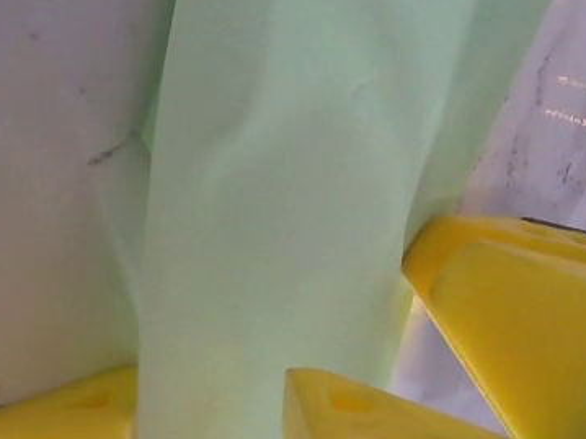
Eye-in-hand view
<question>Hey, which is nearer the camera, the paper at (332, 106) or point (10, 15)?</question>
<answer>point (10, 15)</answer>
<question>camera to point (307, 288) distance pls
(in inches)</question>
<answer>about 4.5 in</answer>
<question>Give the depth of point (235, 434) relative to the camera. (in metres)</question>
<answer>about 0.115 m</answer>
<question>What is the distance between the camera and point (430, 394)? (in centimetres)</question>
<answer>about 20.4 cm</answer>
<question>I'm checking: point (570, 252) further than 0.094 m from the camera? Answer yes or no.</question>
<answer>yes</answer>
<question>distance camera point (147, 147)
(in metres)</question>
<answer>about 0.073 m</answer>
